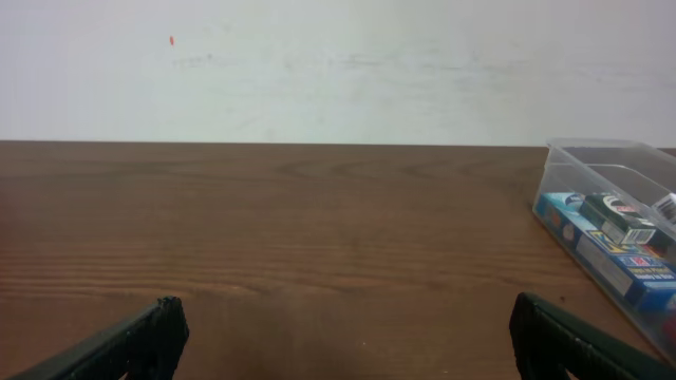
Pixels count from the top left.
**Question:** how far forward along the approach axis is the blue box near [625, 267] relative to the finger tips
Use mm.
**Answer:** The blue box near [625, 267]: 183 mm.

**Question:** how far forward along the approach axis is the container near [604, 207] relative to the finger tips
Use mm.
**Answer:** The container near [604, 207]: 234 mm.

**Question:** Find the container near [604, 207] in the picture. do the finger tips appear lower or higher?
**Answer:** In the picture, the finger tips appear lower than the container near [604, 207].

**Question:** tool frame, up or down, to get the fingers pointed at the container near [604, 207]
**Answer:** Move down.

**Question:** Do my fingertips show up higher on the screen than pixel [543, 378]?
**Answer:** Yes.

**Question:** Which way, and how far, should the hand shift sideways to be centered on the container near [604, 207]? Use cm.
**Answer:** Estimate: 26.9 cm to the right.

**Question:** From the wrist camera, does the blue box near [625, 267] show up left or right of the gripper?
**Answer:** Right!

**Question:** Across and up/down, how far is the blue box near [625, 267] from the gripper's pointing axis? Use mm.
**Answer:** You'd move 266 mm to the right and 132 mm down.

